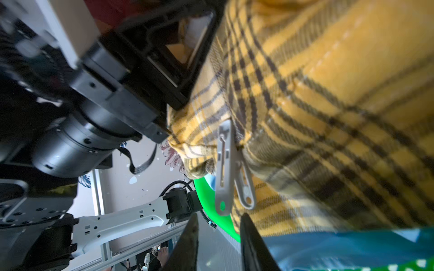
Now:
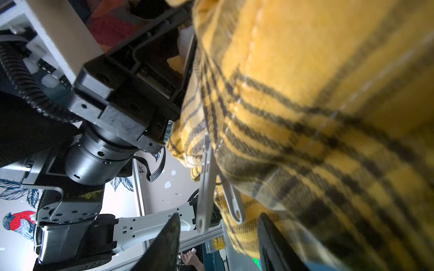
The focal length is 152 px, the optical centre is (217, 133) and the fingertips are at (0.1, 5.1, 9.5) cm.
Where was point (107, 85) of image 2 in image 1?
[123, 66]
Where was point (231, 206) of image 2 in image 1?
[241, 193]
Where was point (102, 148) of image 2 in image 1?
[91, 135]
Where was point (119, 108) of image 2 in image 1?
[132, 91]
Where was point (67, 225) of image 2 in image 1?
[23, 226]
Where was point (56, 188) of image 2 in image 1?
[17, 181]
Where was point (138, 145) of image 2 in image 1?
[144, 133]
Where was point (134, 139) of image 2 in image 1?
[142, 126]
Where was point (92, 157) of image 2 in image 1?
[76, 144]
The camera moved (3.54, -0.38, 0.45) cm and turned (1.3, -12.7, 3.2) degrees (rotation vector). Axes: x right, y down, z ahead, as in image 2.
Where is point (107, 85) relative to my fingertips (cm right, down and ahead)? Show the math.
In image 1: (123, 66)
Lens distortion: small
Corrected for the turn = (123, 66) rotated by (-1.3, 12.7, -3.2) degrees = (162, 81)
Disparity in x = 162 − 107 = 55 px
Pixels from centre = 162 − 217 = -55 px
Depth = (focal length × move right − pixels from centre × move ahead) ÷ disparity = (152 × 3.54 − (-55) × 0.45) ÷ 55 = (538.08 − (-24.75)) ÷ 55 = 562.83 ÷ 55 = 10.2 cm
Right of the camera ≈ -7.4 cm
Down from the camera ≈ -3.0 cm
Offset = (right, down, depth) − fingertips = (-7.4, -3.0, 10.2) − (0.1, 5.1, 9.5) = (-7.5, -8.1, 0.7) cm
Between the fingers? no
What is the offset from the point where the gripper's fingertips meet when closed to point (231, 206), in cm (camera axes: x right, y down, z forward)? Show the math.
In image 1: (241, 193)
Lens distortion: small
Corrected for the turn = (241, 193) rotated by (-1.3, 12.7, -3.2) degrees = (282, 199)
Disparity in x = 282 − 231 = 51 px
Pixels from centre = 282 − 217 = 65 px
Depth = (focal length × move right − pixels from centre × move ahead) ÷ disparity = (152 × 3.54 − 65 × 0.45) ÷ 51 = (538.08 − 29.25) ÷ 51 = 508.83 ÷ 51 = 10.0 cm
Right of the camera ≈ 0.9 cm
Down from the camera ≈ 4.5 cm
Offset = (right, down, depth) − fingertips = (0.9, 4.5, 10.0) − (0.1, 5.1, 9.5) = (0.8, -0.6, 0.5) cm
Between the fingers? maybe
